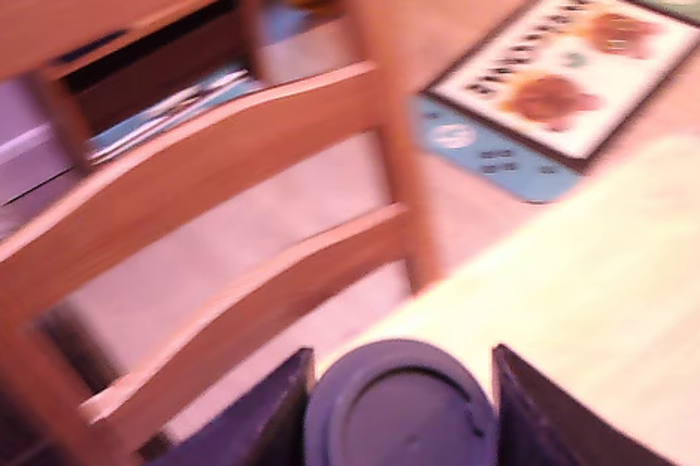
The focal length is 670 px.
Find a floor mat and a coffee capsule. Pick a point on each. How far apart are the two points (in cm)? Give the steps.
Floor mat: pixel (563, 63), depth ≈ 158.0 cm
Coffee capsule: pixel (400, 445), depth ≈ 11.3 cm
Difference in the image plane ≈ 59.5 cm
Depth difference = 158.0 - 11.3 = 146.7 cm
Distance = √(difference in the image plane² + depth difference²) = √(59.5² + 146.7²) = 158.3 cm
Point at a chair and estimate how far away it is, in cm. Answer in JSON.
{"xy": [160, 197], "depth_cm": 42.0}
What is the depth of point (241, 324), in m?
0.500
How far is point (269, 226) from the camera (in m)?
1.341
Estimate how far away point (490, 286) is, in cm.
34.8
